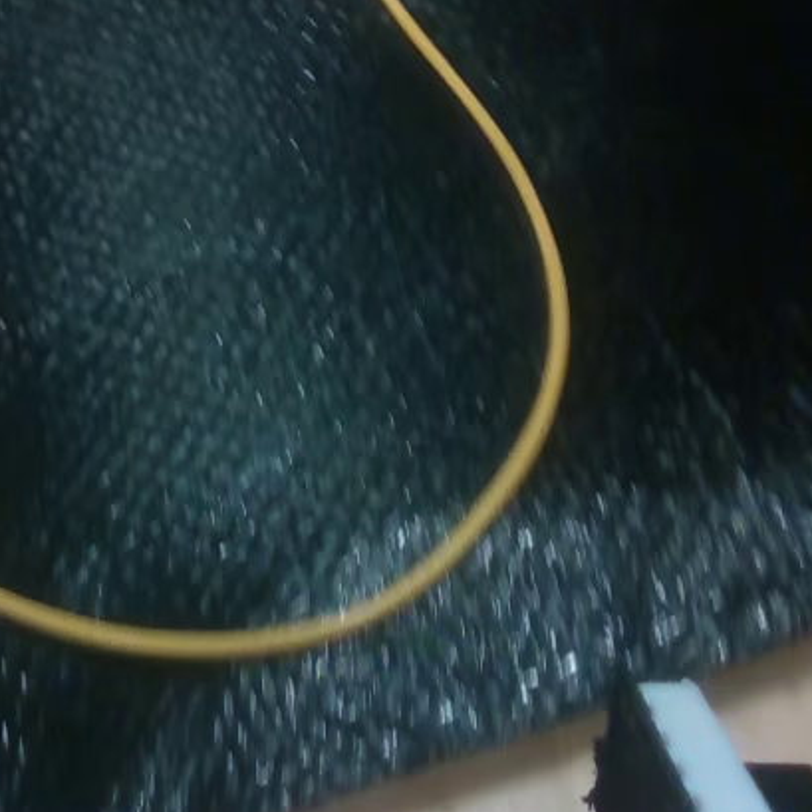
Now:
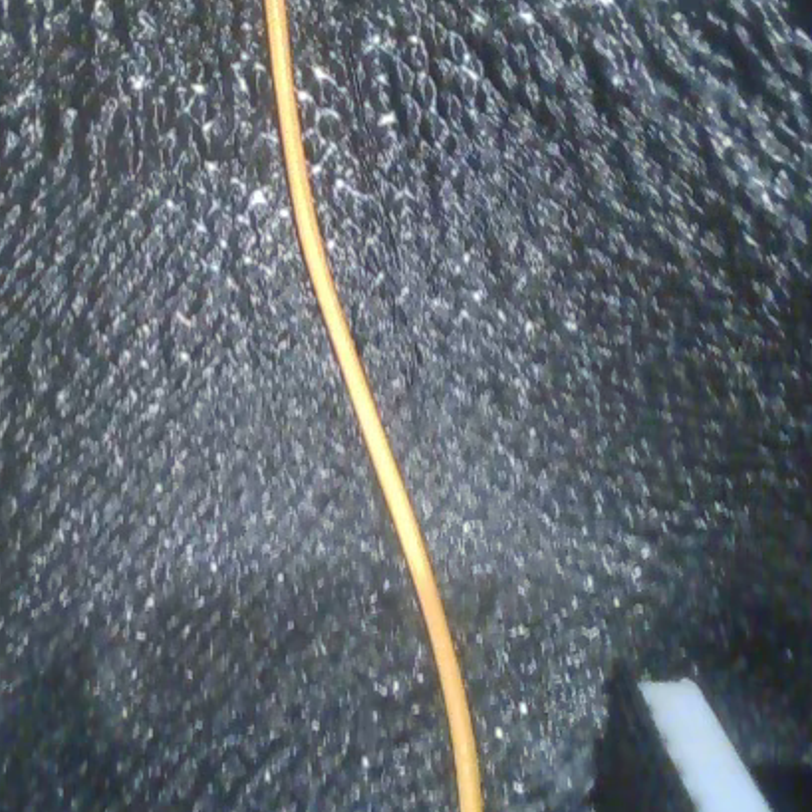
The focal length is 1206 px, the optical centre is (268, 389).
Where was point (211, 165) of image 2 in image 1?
out of view
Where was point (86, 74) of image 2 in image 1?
out of view
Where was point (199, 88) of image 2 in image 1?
out of view
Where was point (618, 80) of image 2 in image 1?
out of view
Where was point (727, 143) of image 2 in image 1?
out of view
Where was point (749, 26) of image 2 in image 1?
out of view
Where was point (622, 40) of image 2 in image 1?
out of view
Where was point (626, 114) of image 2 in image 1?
out of view
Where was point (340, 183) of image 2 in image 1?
out of view
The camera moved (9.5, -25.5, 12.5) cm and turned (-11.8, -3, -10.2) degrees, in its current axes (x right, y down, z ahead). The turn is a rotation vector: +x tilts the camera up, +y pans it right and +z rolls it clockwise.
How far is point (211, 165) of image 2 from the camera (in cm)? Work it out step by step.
Match in image 1: out of view, so can't triangulate
Estimated depth ≈ 37.6 cm
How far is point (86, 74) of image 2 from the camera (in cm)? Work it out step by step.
Match in image 1: out of view, so can't triangulate
Estimated depth ≈ 38.5 cm
